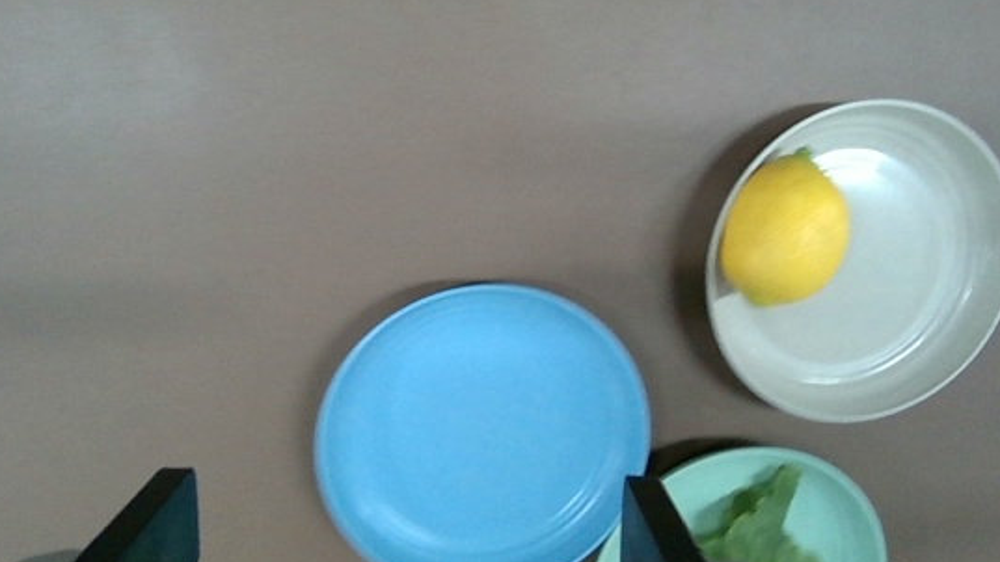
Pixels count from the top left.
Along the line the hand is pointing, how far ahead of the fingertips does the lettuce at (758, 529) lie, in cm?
28.0 cm
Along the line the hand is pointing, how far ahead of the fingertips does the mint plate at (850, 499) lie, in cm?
28.3 cm
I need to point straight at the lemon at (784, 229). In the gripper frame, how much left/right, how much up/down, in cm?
Right 18.5 cm; up 4.7 cm
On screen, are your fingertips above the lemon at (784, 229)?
No
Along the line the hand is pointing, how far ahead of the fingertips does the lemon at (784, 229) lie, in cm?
22.3 cm
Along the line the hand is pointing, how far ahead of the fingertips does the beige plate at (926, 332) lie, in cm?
28.7 cm
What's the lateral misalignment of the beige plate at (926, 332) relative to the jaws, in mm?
Right 306 mm
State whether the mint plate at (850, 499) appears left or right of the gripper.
Right
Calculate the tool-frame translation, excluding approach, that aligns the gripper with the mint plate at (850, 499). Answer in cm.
Right 26.1 cm; down 13.1 cm
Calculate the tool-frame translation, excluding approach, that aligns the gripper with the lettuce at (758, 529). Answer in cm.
Right 20.2 cm; down 14.9 cm
